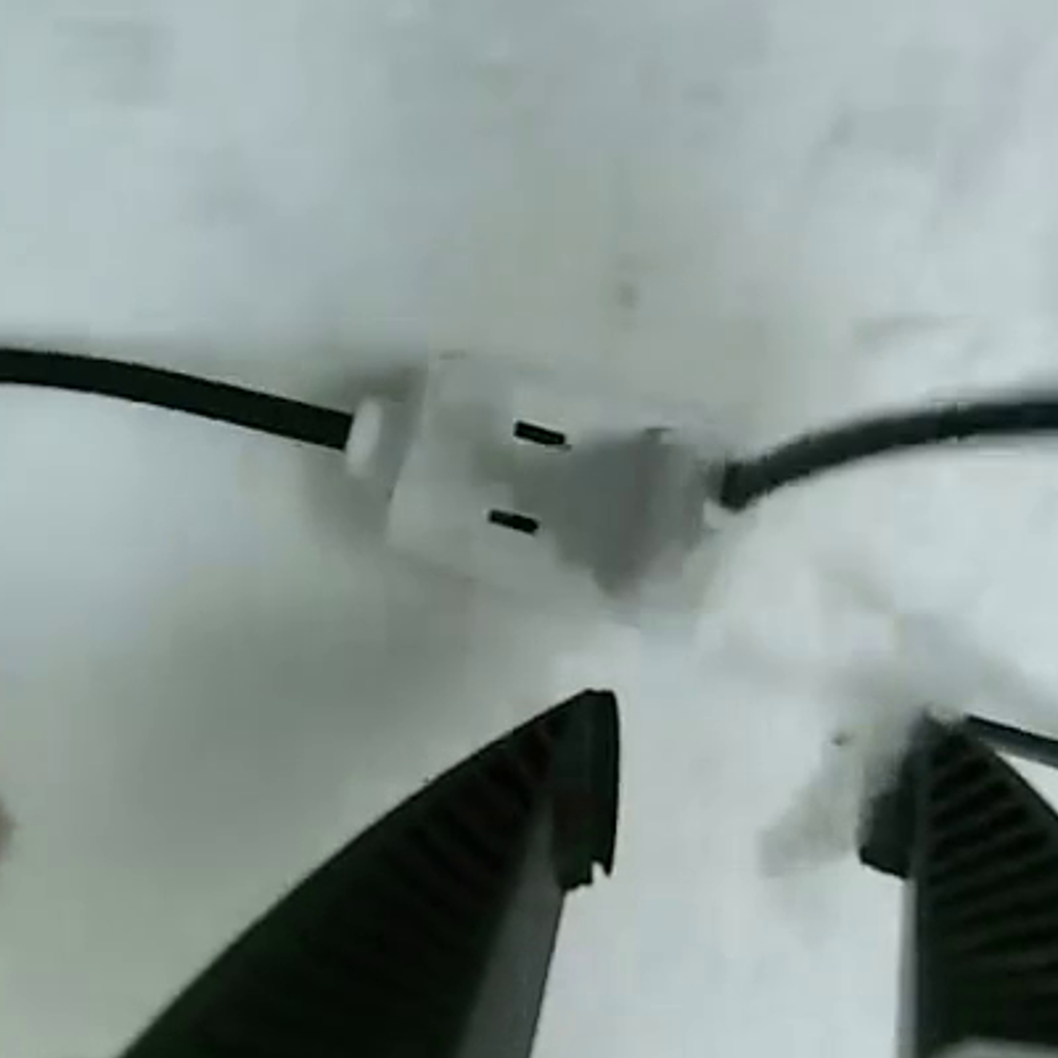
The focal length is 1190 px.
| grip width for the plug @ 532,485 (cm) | 2.9 |
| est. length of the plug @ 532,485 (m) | 0.054 |
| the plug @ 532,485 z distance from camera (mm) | 162 |
